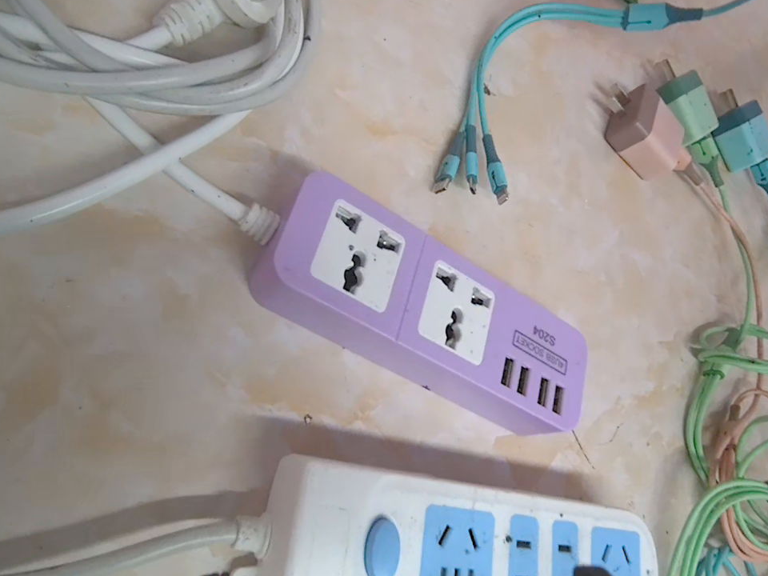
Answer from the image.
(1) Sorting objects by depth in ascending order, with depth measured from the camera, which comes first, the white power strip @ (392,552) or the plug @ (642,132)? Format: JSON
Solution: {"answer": "the white power strip"}
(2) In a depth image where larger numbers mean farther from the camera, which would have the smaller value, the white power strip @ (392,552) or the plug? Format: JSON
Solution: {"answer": "the white power strip"}
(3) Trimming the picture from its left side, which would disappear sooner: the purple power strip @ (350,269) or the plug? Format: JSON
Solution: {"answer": "the purple power strip"}
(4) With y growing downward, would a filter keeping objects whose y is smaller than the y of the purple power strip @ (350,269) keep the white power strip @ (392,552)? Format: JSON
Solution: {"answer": "no"}
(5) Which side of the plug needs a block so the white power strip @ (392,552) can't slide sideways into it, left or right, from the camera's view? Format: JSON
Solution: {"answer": "left"}
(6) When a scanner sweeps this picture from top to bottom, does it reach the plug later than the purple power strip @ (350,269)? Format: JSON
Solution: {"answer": "no"}
